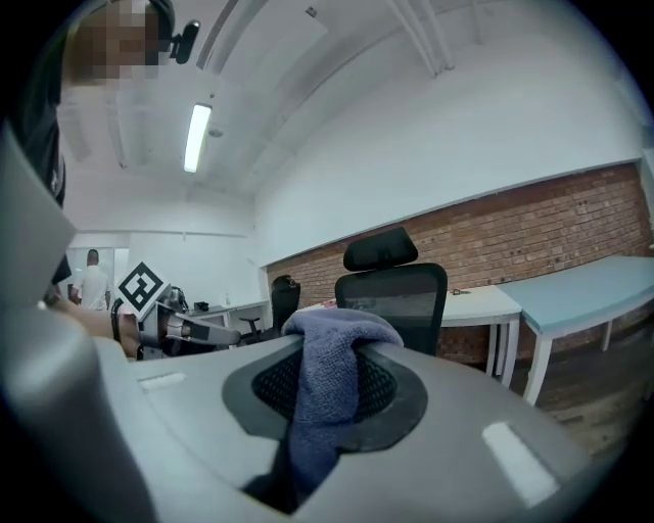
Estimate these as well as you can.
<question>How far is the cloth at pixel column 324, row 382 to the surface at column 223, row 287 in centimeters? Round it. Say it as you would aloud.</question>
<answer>Three hundred seventeen centimetres</answer>
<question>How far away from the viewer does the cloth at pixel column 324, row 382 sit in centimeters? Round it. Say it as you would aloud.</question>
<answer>Eight centimetres</answer>
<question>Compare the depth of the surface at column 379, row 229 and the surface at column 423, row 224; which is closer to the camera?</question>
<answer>The surface at column 423, row 224</answer>
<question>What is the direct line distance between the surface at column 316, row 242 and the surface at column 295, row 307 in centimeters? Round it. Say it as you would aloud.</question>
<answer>Eighty centimetres</answer>
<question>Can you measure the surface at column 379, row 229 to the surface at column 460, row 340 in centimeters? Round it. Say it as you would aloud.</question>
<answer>One hundred twenty centimetres</answer>
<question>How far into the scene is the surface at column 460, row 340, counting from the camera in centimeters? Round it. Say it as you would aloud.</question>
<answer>Ninety-four centimetres</answer>
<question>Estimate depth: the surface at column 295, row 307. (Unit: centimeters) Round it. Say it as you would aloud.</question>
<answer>One hundred seventy-one centimetres</answer>
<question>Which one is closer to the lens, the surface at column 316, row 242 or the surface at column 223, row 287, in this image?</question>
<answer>The surface at column 316, row 242</answer>
